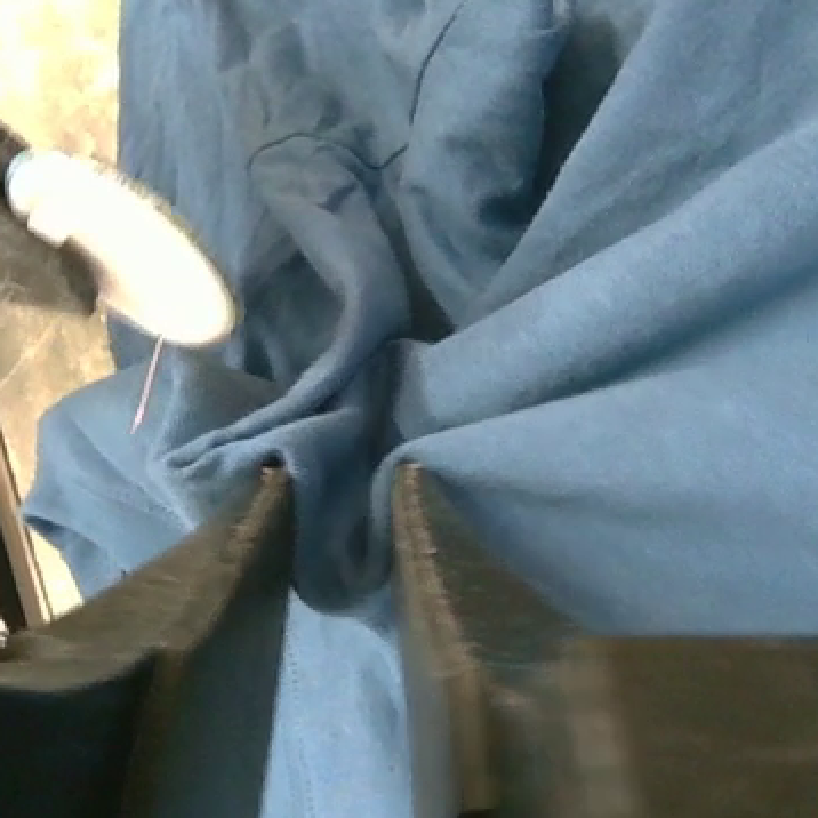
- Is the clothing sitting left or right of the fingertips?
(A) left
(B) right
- B
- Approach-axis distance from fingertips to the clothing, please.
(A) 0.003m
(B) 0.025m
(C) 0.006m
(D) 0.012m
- B
